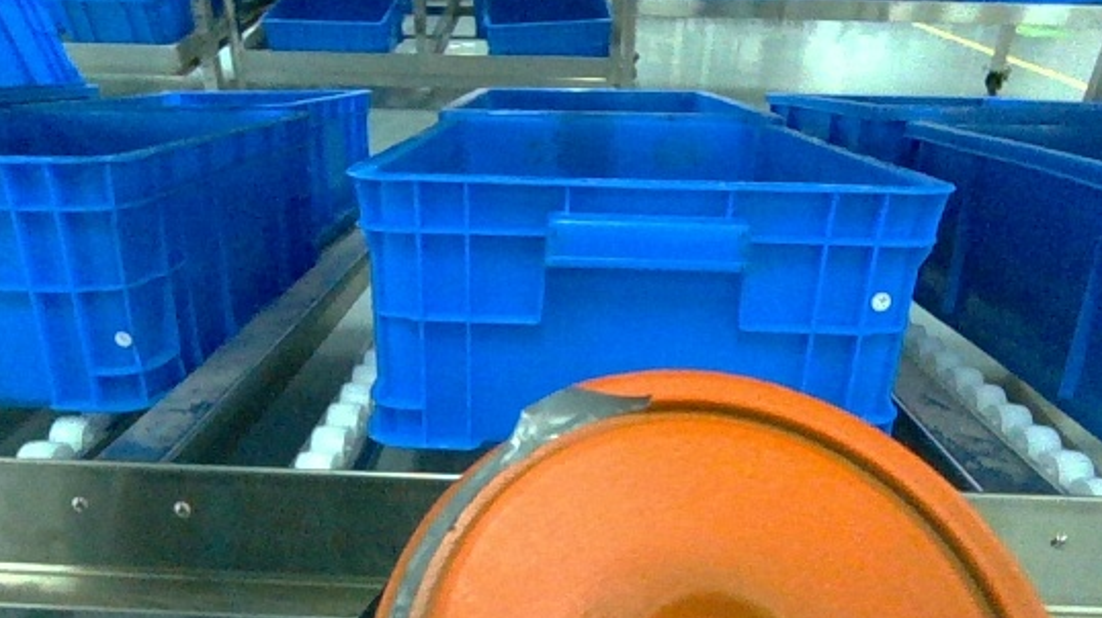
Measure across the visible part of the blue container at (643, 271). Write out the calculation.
Real size ≈ 29.6 cm
Opposite edges: (373, 286), (923, 256)
Size in the image = √((923 − 373)² + (286 − 256)²) = 551 px
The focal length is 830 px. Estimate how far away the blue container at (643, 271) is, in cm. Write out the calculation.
Depth = focal length × real size ÷ size in the image = 830 × 29.6 ÷ 551 = 44.6 cm
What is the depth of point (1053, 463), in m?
0.51
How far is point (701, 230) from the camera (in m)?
0.41
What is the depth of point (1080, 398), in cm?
54.3
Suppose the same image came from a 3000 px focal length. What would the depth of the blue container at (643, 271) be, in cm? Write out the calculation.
Depth = focal length × real size ÷ size in the image = 3000 × 29.6 ÷ 551 = 161.2 cm
